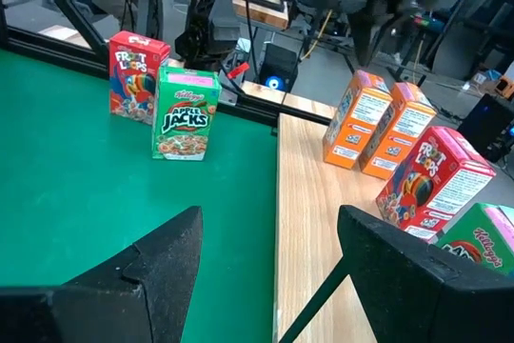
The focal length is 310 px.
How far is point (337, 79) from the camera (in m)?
3.488
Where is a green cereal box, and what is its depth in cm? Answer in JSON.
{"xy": [187, 93], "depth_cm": 38.0}
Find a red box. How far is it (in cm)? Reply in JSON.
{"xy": [139, 53], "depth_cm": 42.9}
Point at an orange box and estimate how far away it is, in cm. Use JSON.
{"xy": [367, 99], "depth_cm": 39.3}
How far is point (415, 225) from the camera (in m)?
0.344
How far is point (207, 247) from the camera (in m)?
0.345
